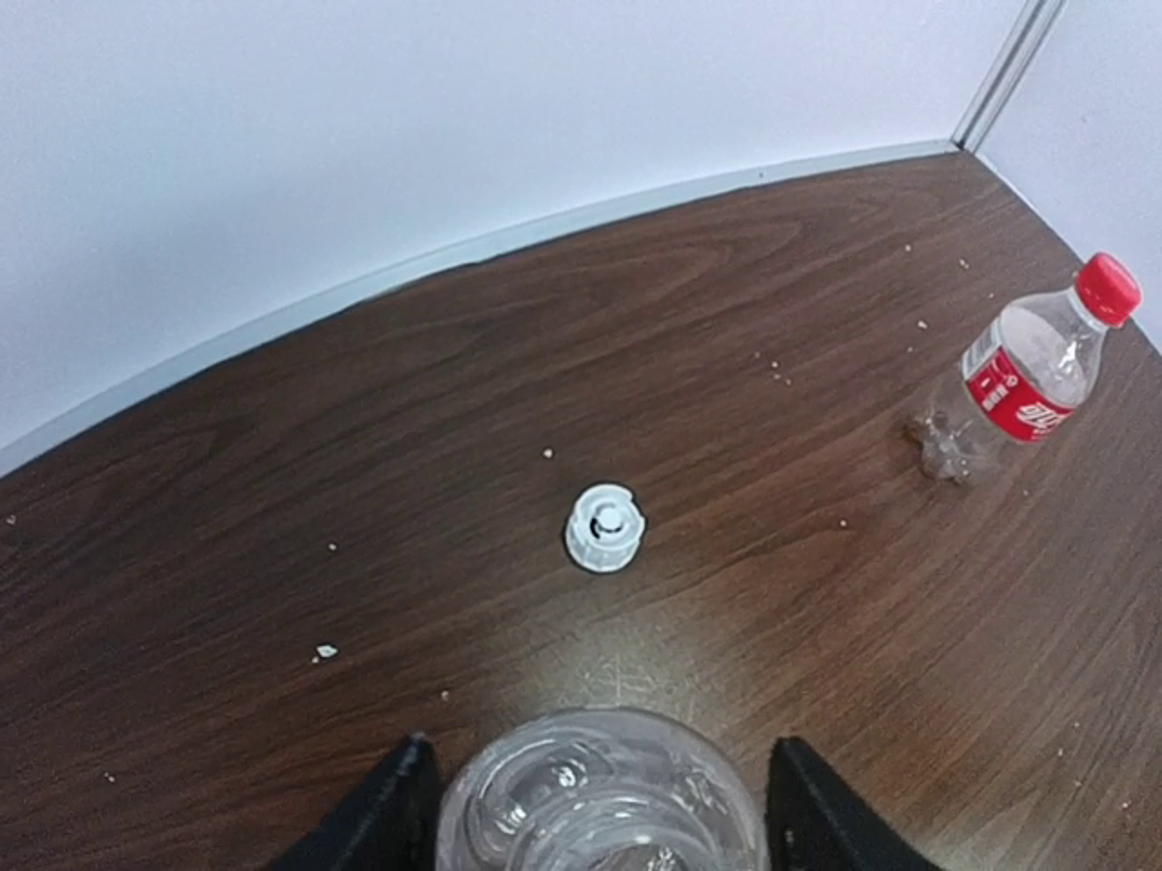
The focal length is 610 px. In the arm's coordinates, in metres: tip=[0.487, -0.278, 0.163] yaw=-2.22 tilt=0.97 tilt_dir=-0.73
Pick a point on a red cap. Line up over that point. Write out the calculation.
Red cap: at (1108, 289)
Spot straight below the gripper: (554, 777)
Error right in the image ~ 0.216 m
Error up in the image ~ 0.159 m
Image right, in the arm's axes = (cos(yaw), sin(yaw)) = (cos(-2.22), sin(-2.22)) = (-0.605, -0.797)
Image up, in the arm's axes = (-sin(yaw), cos(yaw)) = (0.797, -0.605)
Move = error right * image right + error up * image up = 0.216 * (-0.605, -0.797) + 0.159 * (0.797, -0.605) = (-0.004, -0.268) m
New position = tip + move = (0.487, -0.278) + (-0.004, -0.268) = (0.483, -0.546) m
Length of the move = sqrt((-0.004)**2 + (-0.268)**2) = 0.268 m
Lined up already (within 0.02 m)? 0.268 >= 0.02, so no
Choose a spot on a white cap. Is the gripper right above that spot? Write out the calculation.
White cap: at (607, 525)
Spot straight below the gripper: (554, 777)
Error right in the image ~ 0.017 m
Error up in the image ~ 0.103 m
Image right, in the arm's axes = (cos(yaw), sin(yaw)) = (cos(-2.22), sin(-2.22)) = (-0.605, -0.797)
Image up, in the arm's axes = (-sin(yaw), cos(yaw)) = (0.797, -0.605)
Move = error right * image right + error up * image up = 0.017 * (-0.605, -0.797) + 0.103 * (0.797, -0.605) = (0.072, -0.076) m
New position = tip + move = (0.487, -0.278) + (0.072, -0.076) = (0.559, -0.354) m
Length of the move = sqrt(0.072**2 + (-0.076)**2) = 0.105 m
Lined up (within 0.02 m)? 0.105 >= 0.02, so no
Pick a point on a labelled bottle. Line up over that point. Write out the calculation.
Labelled bottle: at (1030, 367)
Spot straight below the gripper: (554, 777)
Error right in the image ~ 0.204 m
Error up in the image ~ 0.153 m
Image right, in the arm's axes = (cos(yaw), sin(yaw)) = (cos(-2.22), sin(-2.22)) = (-0.605, -0.797)
Image up, in the arm's axes = (-sin(yaw), cos(yaw)) = (0.797, -0.605)
Move = error right * image right + error up * image up = 0.204 * (-0.605, -0.797) + 0.153 * (0.797, -0.605) = (-0.001, -0.255) m
New position = tip + move = (0.487, -0.278) + (-0.001, -0.255) = (0.486, -0.533) m
Length of the move = sqrt((-0.001)**2 + (-0.255)**2) = 0.255 m
Lined up already (within 0.02 m)? 0.255 >= 0.02, so no
